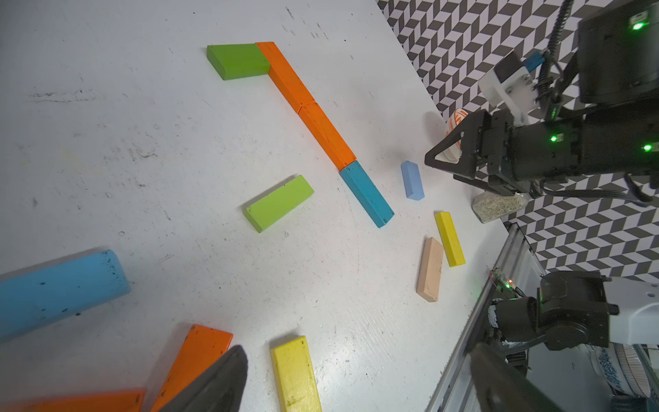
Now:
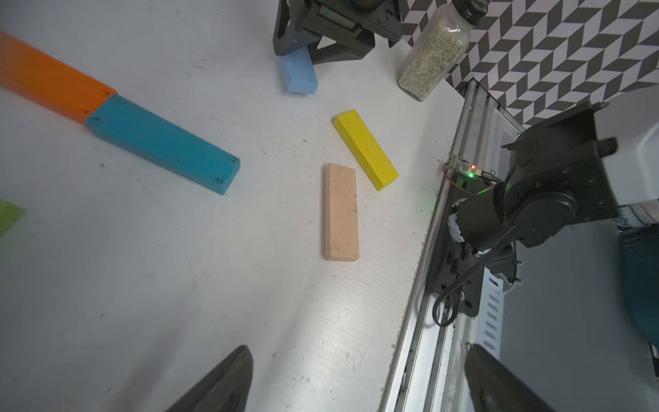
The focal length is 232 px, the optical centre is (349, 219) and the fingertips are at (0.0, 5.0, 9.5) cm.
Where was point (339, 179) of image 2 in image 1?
[435, 248]
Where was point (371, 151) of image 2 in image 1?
[453, 241]
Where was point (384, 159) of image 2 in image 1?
[459, 249]
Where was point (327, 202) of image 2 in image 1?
[426, 258]
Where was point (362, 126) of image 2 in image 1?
[451, 223]
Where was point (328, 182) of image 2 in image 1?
[429, 247]
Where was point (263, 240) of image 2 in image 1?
[390, 262]
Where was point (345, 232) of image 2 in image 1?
[433, 281]
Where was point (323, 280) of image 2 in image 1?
[413, 304]
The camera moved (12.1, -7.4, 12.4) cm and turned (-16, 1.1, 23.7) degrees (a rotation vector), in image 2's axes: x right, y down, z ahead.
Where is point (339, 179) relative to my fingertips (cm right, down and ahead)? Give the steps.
Match in image 1: (435, 248)
Lens distortion: small
With the camera's turn undone = (435, 248) rotated by (16, -1.1, -23.7) degrees = (423, 148)
Disparity in x = 423 − 339 = 84 px
Pixels from centre = 423 − 349 = 74 px
Depth = (focal length × move right − pixels from centre × move ahead) ÷ disparity = (232 × 12.1 − 74 × 12.4) ÷ 84 = (2807.2 − 917.6) ÷ 84 = 1889.6 ÷ 84 = 22.5 cm
Right of the camera ≈ -0.9 cm
Down from the camera ≈ -3.7 cm
From the fingertips = (right, down, depth) − fingertips = (-0.9, -3.7, 22.5) − (0.0, 5.0, 9.5) = (-0.9, -8.7, 13.0) cm
Is that point where the fingertips would close? no
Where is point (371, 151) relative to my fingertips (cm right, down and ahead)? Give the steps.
Match in image 1: (453, 241)
Lens distortion: small
With the camera's turn undone = (453, 241) rotated by (16, -1.1, -23.7) degrees = (438, 133)
Disparity in x = 438 − 371 = 67 px
Pixels from centre = 438 − 349 = 89 px
Depth = (focal length × move right − pixels from centre × move ahead) ÷ disparity = (232 × 12.1 − 89 × 12.4) ÷ 67 = (2807.2 − 1103.6) ÷ 67 = 1703.6 ÷ 67 = 25.4 cm
Right of the camera ≈ 2.5 cm
Down from the camera ≈ -7.0 cm
From the fingertips = (right, down, depth) − fingertips = (2.5, -7.0, 25.4) − (0.0, 5.0, 9.5) = (2.5, -12.0, 15.9) cm
Is that point where the fingertips would close? no
